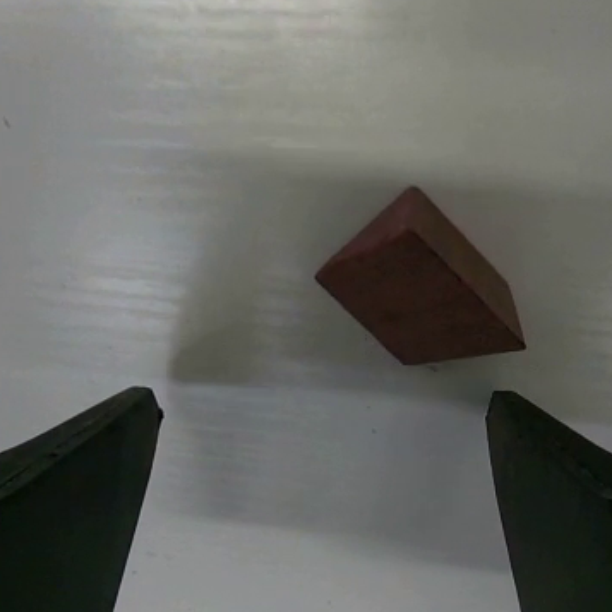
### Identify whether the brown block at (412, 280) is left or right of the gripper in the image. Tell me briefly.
Aligning the TCP with the brown block at (412, 280) requires a shift to the right.

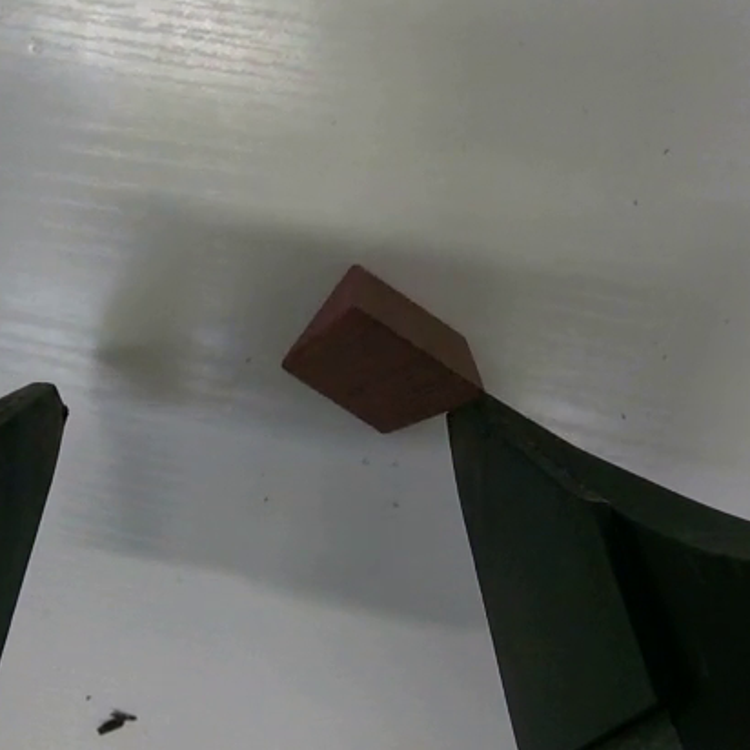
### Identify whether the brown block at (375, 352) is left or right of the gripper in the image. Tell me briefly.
Aligning the TCP with the brown block at (375, 352) requires a shift to the right.

